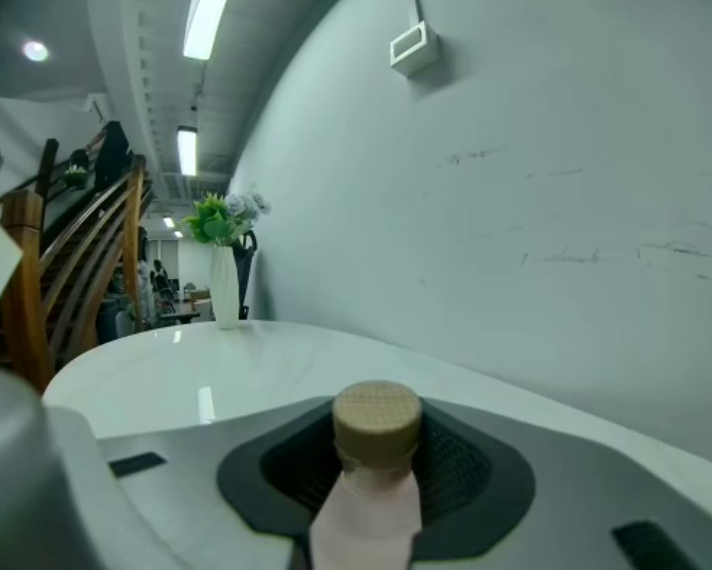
Which has more distance from the camera: the spot at pixel (348,209) or the spot at pixel (568,268)?
Answer:
That would be the spot at pixel (348,209).
Is the spot at pixel (466,358) farther from the camera than the spot at pixel (554,222), or is it the other way around?
Answer:
My answer is the spot at pixel (466,358).
In three-dimensional space, how far apart are the spot at pixel (348,209) and the spot at pixel (403,100)?
Answer:
About 26.8 centimetres apart.
